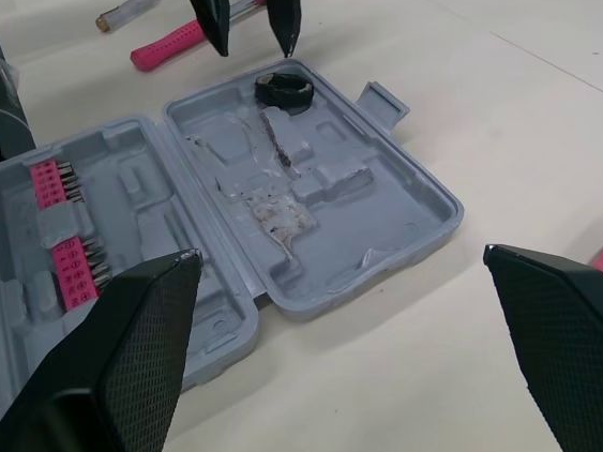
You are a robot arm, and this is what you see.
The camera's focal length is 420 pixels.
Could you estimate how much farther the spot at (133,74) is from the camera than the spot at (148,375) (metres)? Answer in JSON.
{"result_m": 0.304}
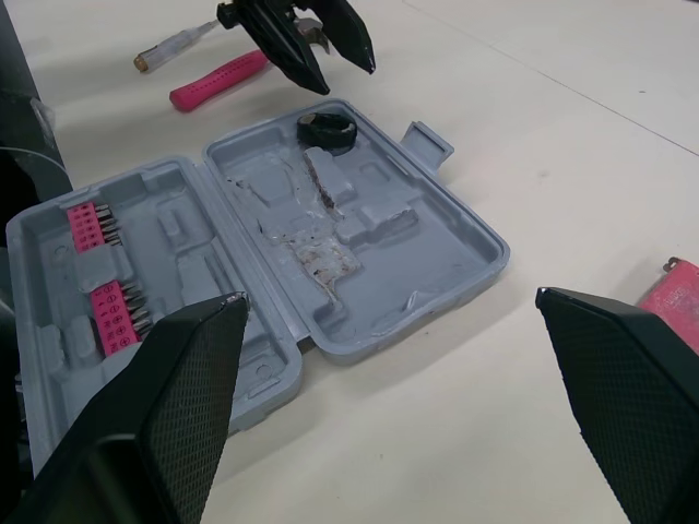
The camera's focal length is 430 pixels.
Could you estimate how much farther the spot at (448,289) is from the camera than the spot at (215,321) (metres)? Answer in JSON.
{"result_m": 0.153}
